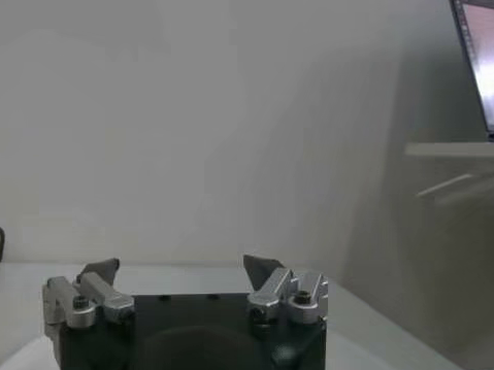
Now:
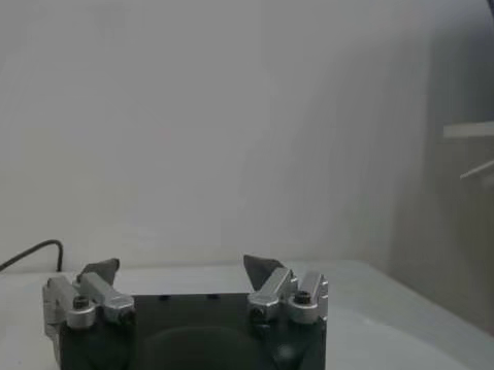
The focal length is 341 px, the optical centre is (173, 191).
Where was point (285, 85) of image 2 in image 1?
[259, 82]
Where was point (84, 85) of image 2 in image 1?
[42, 54]
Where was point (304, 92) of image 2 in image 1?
[278, 92]
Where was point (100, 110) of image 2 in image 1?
[59, 86]
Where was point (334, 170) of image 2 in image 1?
[300, 176]
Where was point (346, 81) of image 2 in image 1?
[319, 87]
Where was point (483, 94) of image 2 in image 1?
[441, 115]
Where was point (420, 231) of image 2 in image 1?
[374, 243]
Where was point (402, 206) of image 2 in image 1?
[360, 218]
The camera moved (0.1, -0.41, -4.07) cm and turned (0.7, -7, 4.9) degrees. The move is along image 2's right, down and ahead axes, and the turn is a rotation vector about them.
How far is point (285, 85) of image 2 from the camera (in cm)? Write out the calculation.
In image 1: (259, 82)
Lens distortion: small
Without the rotation = (259, 82) rotated by (-0.7, 7, -4.9) degrees = (294, 74)
Parallax in y = 74 - 85 = -11 px
Pixels from centre = 74 - 191 = -117 px
Depth = (focal length · move down - pixels from centre · move ahead) / parallax = (341 · (-0.41) - (-117) · (-4.07)) / (-11) = (-139.81 - 476.19) / (-11) = -616 / (-11) = 56.0 cm
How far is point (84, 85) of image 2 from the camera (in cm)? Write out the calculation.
In image 1: (42, 54)
Lens distortion: small
Without the rotation = (42, 54) rotated by (-0.7, 7, -4.9) degrees = (78, 74)
Parallax in y = 74 - 85 = -11 px
Pixels from centre = 74 - 191 = -117 px
Depth = (focal length · move down - pixels from centre · move ahead) / parallax = (341 · (-0.41) - (-117) · (-4.07)) / (-11) = (-139.81 - 476.19) / (-11) = -616 / (-11) = 56.0 cm
